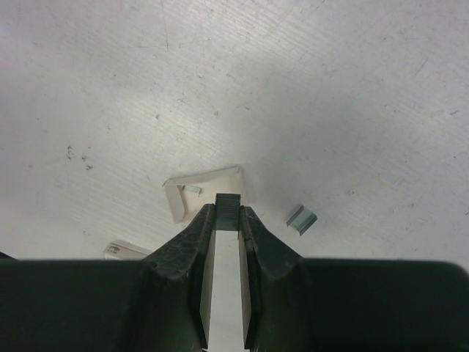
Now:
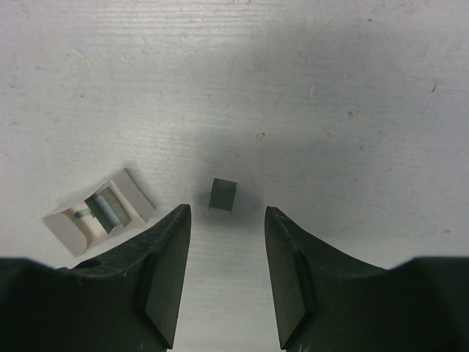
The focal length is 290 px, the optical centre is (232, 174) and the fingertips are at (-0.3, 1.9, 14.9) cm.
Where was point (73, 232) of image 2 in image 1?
[178, 201]
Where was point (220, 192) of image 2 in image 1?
[300, 216]
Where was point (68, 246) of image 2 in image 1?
[173, 212]
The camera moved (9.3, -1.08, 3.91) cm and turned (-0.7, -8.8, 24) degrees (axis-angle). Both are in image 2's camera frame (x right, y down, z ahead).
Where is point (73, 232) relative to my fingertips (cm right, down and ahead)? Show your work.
Same point in image 1: (178, 201)
Lens distortion: small
With the camera's turn undone = (178, 201) rotated by (0.7, 8.8, -24) degrees = (237, 207)
Shift in x = 237 − 73 = 164 px
Pixels from centre = 237 − 232 = 5 px
Depth = (focal length × move right − pixels from centre × move ahead) / shift = (290 × 9.3 − 5 × 3.91) / 164 = (2697 − 19.55) / 164 = 2677.45 / 164 = 16.3 cm
Right of the camera ≈ -9.1 cm
Down from the camera ≈ 3.3 cm
Offset = (right, down, depth) − fingertips = (-9.1, 3.3, 16.3) − (-0.3, 1.9, 14.9) = (-8.8, 1.4, 1.4) cm
Would closing now pinch that exact spot? no
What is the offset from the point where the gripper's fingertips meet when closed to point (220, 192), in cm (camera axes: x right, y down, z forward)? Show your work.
Same point in image 1: (300, 216)
Lens distortion: small
With the camera's turn undone = (300, 216) rotated by (0.7, 8.8, -24) degrees = (359, 172)
Shift in x = 359 − 220 = 139 px
Pixels from centre = 359 − 232 = 127 px
Depth = (focal length × move right − pixels from centre × move ahead) / shift = (290 × 9.3 − 127 × 3.91) / 139 = (2697 − 496.57) / 139 = 2200.43 / 139 = 15.8 cm
Right of the camera = (x − centre x) × depth / focal length = (220 − 232) × 15.8 / 290 = -0.7 cm
Down from the camera = (y − centre y) × depth / focal length = (192 − 174) × 15.8 / 290 = 1.0 cm
Offset = (right, down, depth) − fingertips = (-0.7, 1.0, 15.8) − (-0.3, 1.9, 14.9) = (-0.4, -0.9, 0.9) cm
Would closing now pinch that exact spot? maybe
